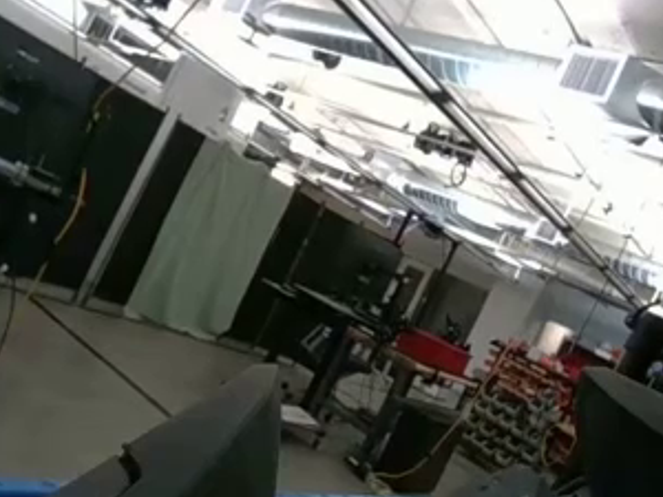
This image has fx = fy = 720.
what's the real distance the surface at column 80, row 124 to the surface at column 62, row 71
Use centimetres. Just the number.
23.4
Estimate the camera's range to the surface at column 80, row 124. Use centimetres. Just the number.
323.6
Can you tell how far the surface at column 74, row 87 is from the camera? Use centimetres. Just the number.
321.3
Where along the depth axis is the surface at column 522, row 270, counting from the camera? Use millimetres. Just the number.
5478
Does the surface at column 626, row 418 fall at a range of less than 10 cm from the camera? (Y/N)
Y.
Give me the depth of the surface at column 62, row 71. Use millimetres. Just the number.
3188
